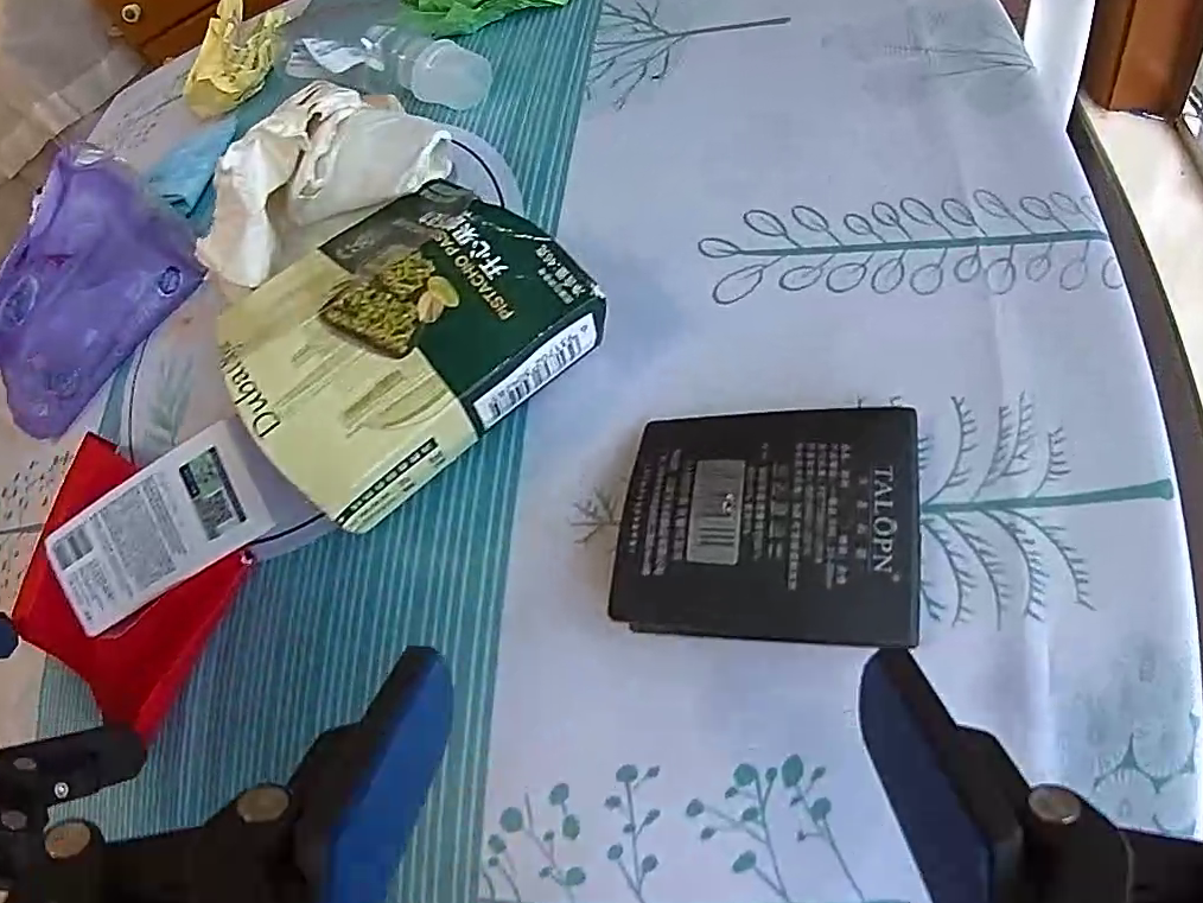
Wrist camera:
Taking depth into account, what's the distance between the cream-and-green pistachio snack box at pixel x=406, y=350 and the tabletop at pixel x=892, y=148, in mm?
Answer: They're about 168 millimeters apart.
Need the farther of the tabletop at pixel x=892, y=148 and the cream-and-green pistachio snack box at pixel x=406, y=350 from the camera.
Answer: I think the tabletop.
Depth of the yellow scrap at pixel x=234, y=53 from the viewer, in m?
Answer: Estimated at 0.307 meters.
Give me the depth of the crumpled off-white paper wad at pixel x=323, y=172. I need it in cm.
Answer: Depth: 19.2 centimeters.
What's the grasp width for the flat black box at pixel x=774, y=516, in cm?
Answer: I'd say 7.2 centimeters.
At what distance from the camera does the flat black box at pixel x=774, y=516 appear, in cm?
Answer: Somewhere near 16.8 centimeters.
